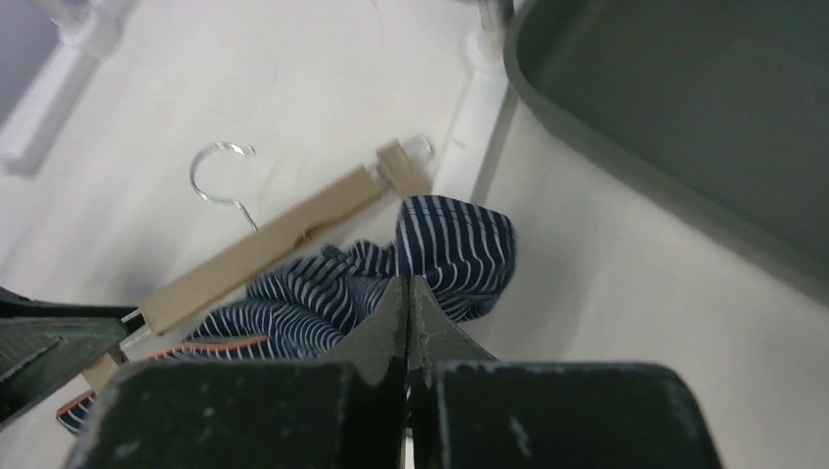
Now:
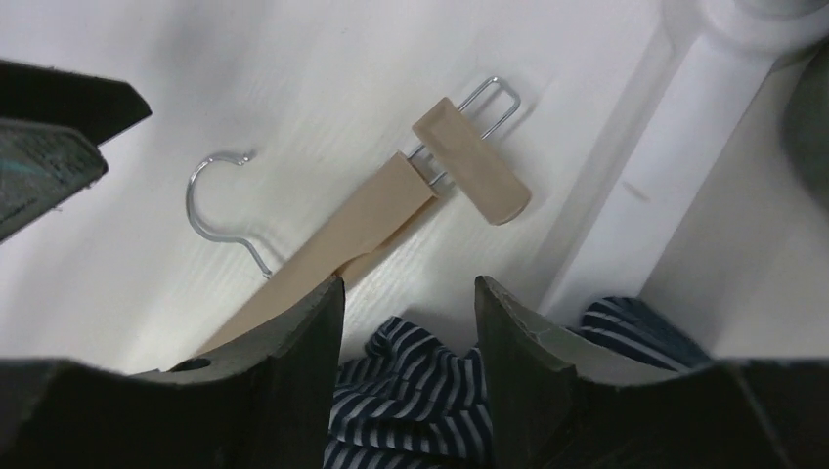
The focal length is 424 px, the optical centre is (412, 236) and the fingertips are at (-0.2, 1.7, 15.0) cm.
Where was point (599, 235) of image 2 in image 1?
[446, 170]
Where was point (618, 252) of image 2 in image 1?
[456, 176]
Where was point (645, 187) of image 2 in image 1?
[463, 140]
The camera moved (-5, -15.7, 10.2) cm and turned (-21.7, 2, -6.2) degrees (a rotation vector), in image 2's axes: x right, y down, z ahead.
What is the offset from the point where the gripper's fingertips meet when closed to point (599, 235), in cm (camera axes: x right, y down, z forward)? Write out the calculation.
Match in image 1: (446, 170)
Lens distortion: small
Corrected for the turn = (446, 170) rotated by (21.7, -2, 6.2) degrees = (452, -9)
Shift in y = -9 - 235 = -244 px
Pixels from centre = -9 - 236 = -245 px
Depth = (focal length × move down - pixels from centre × move ahead) / shift = (424 × (-15.7) - (-245) × 10.2) / (-244) = (-6656.8 - (-2499)) / (-244) = -4157.8 / (-244) = 17.0 cm
Right of the camera = (x - centre x) × depth / focal length = (599 - 412) × 17.0 / 424 = 7.5 cm
Down from the camera = (y - centre y) × depth / focal length = (235 - 236) × 17.0 / 424 = 0.0 cm
Offset = (right, down, depth) - fingertips = (7.5, 0.0, 17.0) - (-0.2, 1.7, 15.0) = (7.7, -1.7, 2.0) cm
Between the fingers? no
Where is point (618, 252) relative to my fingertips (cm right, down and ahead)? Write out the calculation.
Match in image 1: (456, 176)
Lens distortion: small
Corrected for the turn = (456, 176) rotated by (21.7, -2, 6.2) degrees = (463, 0)
Shift in y = 0 - 252 = -252 px
Pixels from centre = 0 - 236 = -236 px
Depth = (focal length × move down - pixels from centre × move ahead) / shift = (424 × (-15.7) - (-236) × 10.2) / (-252) = (-6656.8 - (-2407.2)) / (-252) = -4249.6 / (-252) = 16.9 cm
Right of the camera = (x - centre x) × depth / focal length = (618 - 412) × 16.9 / 424 = 8.2 cm
Down from the camera = (y - centre y) × depth / focal length = (252 - 236) × 16.9 / 424 = 0.6 cm
Offset = (right, down, depth) - fingertips = (8.2, 0.6, 16.9) - (-0.2, 1.7, 15.0) = (8.4, -1.1, 1.9) cm
Between the fingers? no
